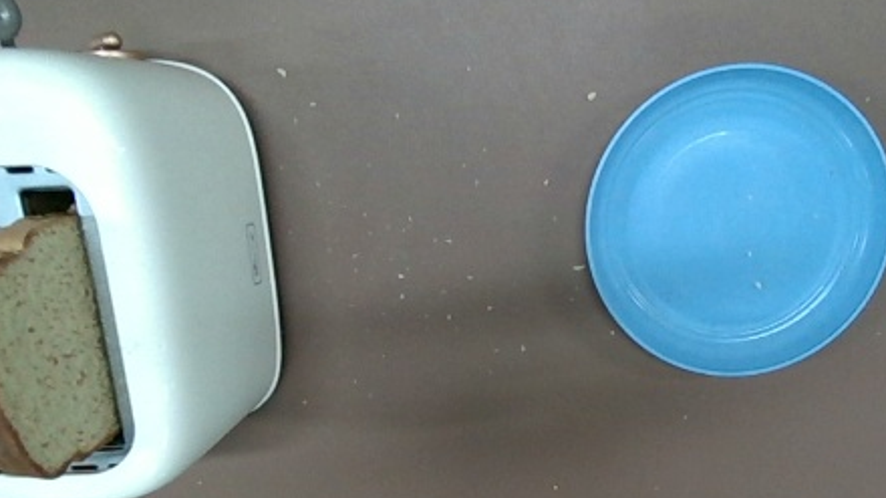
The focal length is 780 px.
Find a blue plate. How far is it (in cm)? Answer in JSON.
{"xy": [742, 202], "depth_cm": 51.1}
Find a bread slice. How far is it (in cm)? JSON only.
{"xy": [23, 339], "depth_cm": 32.1}
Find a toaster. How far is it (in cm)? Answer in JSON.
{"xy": [129, 142], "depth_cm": 35.6}
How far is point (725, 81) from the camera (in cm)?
48.2
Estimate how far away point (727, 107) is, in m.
0.49
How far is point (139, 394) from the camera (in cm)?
37.7
